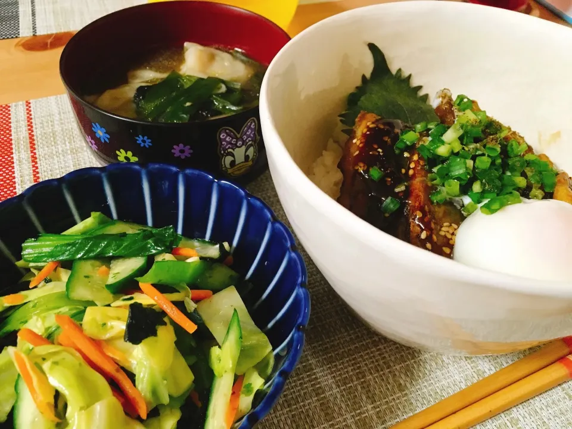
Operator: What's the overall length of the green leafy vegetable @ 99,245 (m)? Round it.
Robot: 0.06 metres or so.
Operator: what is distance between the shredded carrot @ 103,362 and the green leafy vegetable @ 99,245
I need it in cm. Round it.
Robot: Estimated: 5 centimetres.
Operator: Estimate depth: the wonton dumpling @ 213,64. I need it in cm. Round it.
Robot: It's about 35 centimetres away.
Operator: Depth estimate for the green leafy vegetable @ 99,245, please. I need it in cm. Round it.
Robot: Roughly 25 centimetres from the viewpoint.
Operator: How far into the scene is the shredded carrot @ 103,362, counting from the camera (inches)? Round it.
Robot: Looks like 9 inches.
